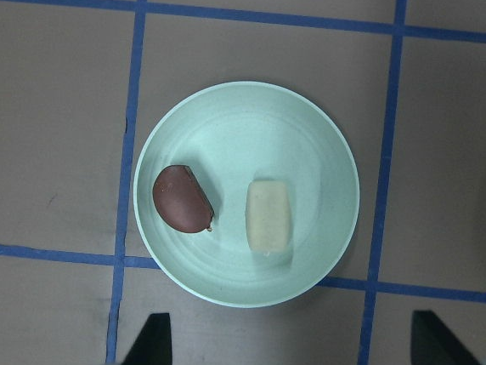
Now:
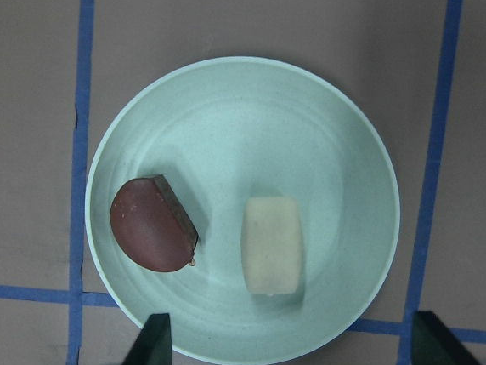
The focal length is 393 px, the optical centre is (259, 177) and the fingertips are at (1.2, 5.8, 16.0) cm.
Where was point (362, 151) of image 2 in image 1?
[333, 149]
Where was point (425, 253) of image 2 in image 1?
[382, 226]
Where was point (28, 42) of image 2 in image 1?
[93, 72]
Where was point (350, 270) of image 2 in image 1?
[326, 237]
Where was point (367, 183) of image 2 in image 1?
[337, 172]
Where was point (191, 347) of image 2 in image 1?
[208, 294]
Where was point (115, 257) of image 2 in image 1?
[153, 226]
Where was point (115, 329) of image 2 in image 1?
[148, 286]
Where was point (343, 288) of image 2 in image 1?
[321, 250]
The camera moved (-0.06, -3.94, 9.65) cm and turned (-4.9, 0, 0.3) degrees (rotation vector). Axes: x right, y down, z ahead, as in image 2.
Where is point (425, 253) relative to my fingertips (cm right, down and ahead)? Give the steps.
Same point in image 1: (382, 226)
Lens distortion: small
Corrected for the turn = (382, 226) rotated by (4.9, 0, -0.3) degrees = (381, 192)
Parallax in y = 192 − 253 = -61 px
Pixels from centre = 192 − 177 = 15 px
Depth = (focal length × move down − pixels from centre × move ahead) / parallax = (393 × (-3.94) − 15 × 9.65) / (-61) = (-1548.42 − 144.75) / (-61) = -1693.17 / (-61) = 27.8 cm
Right of the camera = (x − centre x) × depth / focal length = (425 − 259) × 27.8 / 393 = 11.7 cm
Down from the camera = (y − centre y) × depth / focal length = (253 − 177) × 27.8 / 393 = 5.4 cm
From the fingertips = (right, down, depth) − fingertips = (11.7, 5.4, 27.8) − (1.2, 5.8, 16.0) = (10.5, -0.4, 11.8) cm
Is that point where the fingertips would close? no
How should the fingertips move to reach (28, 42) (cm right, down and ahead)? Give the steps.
Same point in image 1: (93, 72)
Lens distortion: small
Corrected for the turn = (93, 72) rotated by (4.9, 0, -0.3) degrees = (88, 36)
Parallax in x = 88 − 28 = 60 px
Pixels from centre = 88 − 259 = -171 px
Depth = (focal length × move right − pixels from centre × move ahead) / parallax = (393 × (-0.06) − (-171) × 9.65) / 60 = (-23.58 − (-1650.15)) / 60 = 1626.57 / 60 = 27.1 cm
Right of the camera = (x − centre x) × depth / focal length = (28 − 259) × 27.1 / 393 = -15.9 cm
Down from the camera = (y − centre y) × depth / focal length = (42 − 177) × 27.1 / 393 = -9.3 cm
From the fingertips = (right, down, depth) − fingertips = (-15.9, -9.3, 27.1) − (1.2, 5.8, 16.0) = (-17.1, -15.1, 11.1) cm
Is that point where the fingertips would close? no
